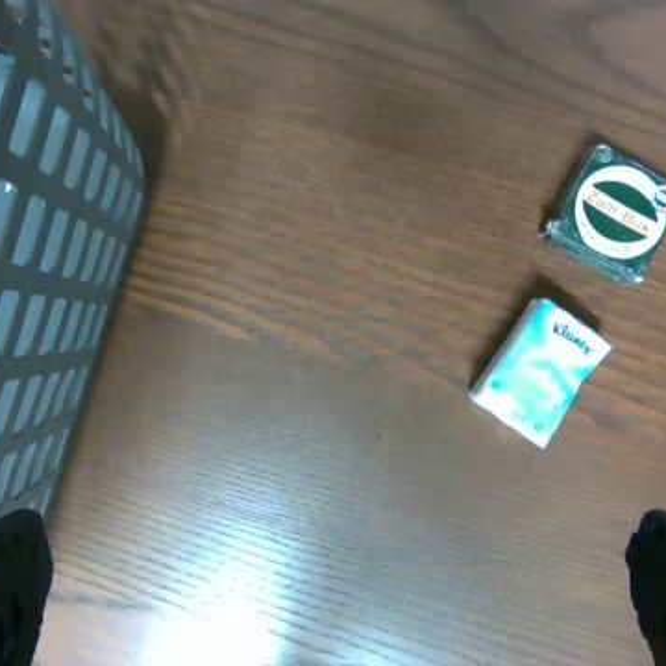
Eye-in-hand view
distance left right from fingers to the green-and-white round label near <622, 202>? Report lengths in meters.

0.172m to the right

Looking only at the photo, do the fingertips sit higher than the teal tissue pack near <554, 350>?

no

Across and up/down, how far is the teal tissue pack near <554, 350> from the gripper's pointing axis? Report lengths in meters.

0.127m to the right; 0.089m down

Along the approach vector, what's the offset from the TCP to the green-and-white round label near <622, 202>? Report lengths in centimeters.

around 28.5cm

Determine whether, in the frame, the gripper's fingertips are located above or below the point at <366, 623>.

above

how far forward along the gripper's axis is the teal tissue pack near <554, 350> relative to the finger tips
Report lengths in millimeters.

around 238mm

